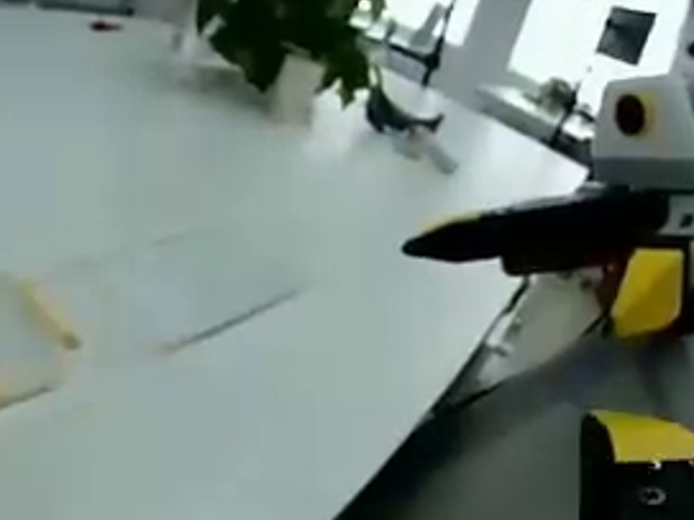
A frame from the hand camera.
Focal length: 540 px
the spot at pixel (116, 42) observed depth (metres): 1.008
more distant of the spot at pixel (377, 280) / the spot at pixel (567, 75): spot at pixel (567, 75)
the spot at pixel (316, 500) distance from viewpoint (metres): 0.294
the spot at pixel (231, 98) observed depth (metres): 0.932
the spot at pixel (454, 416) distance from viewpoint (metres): 0.424
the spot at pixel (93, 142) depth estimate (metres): 0.563
